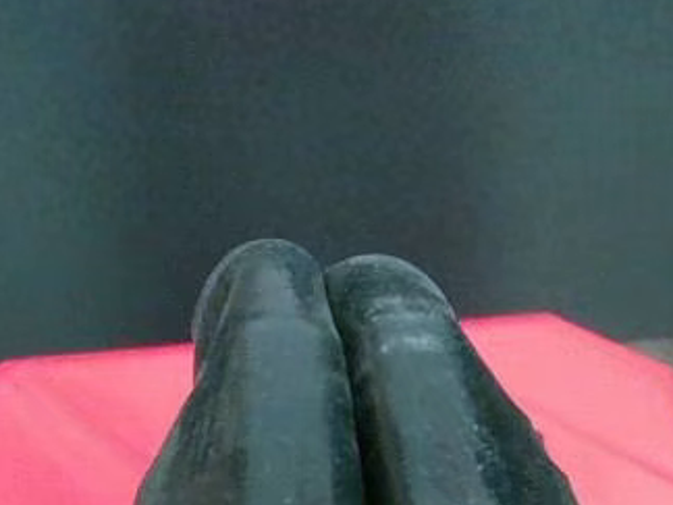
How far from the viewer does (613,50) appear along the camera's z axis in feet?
1.450

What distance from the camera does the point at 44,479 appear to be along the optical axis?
0.233 m

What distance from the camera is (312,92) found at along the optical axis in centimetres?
44.4

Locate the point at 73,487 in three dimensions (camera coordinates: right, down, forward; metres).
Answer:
(-0.075, 0.067, 0.231)

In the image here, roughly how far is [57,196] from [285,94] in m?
0.143

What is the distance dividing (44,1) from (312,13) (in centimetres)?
13.1

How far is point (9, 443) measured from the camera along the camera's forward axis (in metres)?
0.242

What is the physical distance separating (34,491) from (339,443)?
0.653 feet

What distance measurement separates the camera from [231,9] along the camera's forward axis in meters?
0.417

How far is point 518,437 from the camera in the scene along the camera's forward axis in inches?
2.49

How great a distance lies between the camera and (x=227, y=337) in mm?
70

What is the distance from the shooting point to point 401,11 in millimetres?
424

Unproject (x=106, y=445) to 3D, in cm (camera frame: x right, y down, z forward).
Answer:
(-6.8, 5.7, 23.9)

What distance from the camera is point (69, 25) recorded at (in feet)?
1.366

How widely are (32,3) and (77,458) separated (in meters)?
0.260

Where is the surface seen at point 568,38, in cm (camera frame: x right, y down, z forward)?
(11.6, -10.8, 43.7)
